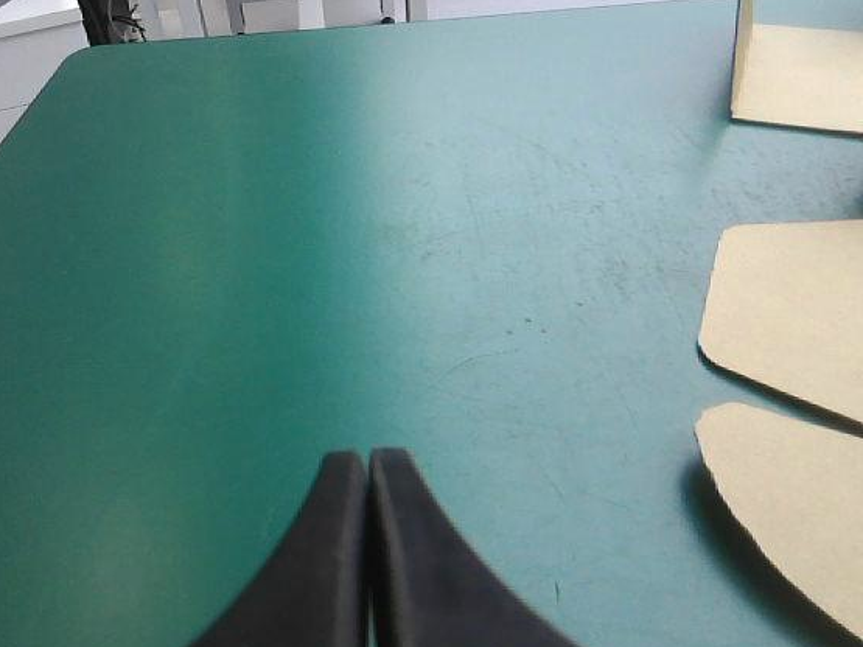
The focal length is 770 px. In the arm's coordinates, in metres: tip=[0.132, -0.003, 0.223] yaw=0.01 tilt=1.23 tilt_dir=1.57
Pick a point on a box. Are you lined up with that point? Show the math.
Box: pixel (786, 304)
Going straight down, the gripper lands: below the picture
Gap right in the picture ~ 0.213 m
Gap up in the picture ~ 0.219 m
Picture right, in the arm's axes = (cos(yaw), sin(yaw)) = (cos(0.01), sin(0.01)) = (1.000, 0.010)
Picture up, in the arm's axes = (-sin(yaw), cos(yaw)) = (-0.010, 1.000)
Move = gap right * picture right + gap up * picture up = 0.213 * (1.000, 0.010) + 0.219 * (-0.010, 1.000) = (0.211, 0.221) m
Goal = tip + move = (0.132, -0.003) + (0.211, 0.221) = (0.343, 0.218) m
Distance to move = sqrt(0.211**2 + 0.221**2) = 0.306 m
Lined up (within 0.02 m)? 0.306 >= 0.02, so no
